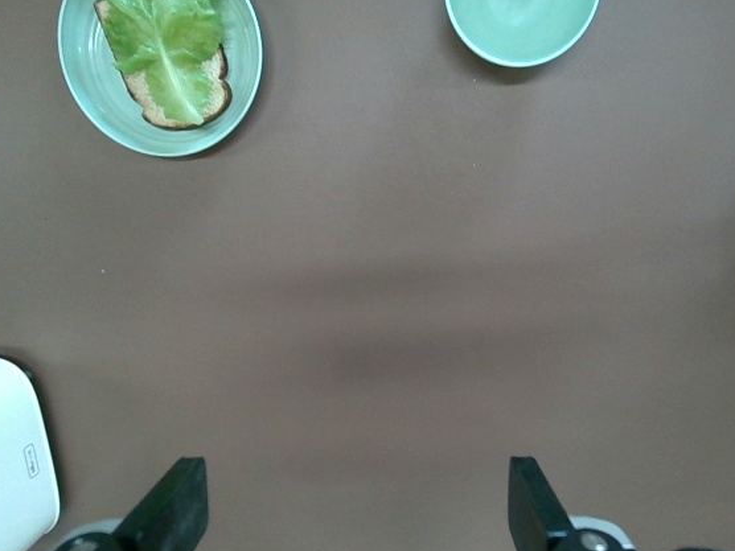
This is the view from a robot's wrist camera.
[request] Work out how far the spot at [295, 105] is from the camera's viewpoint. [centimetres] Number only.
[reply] 52.2
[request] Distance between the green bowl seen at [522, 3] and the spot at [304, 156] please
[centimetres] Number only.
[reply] 25.8
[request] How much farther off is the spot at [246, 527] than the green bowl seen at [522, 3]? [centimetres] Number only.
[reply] 15.0
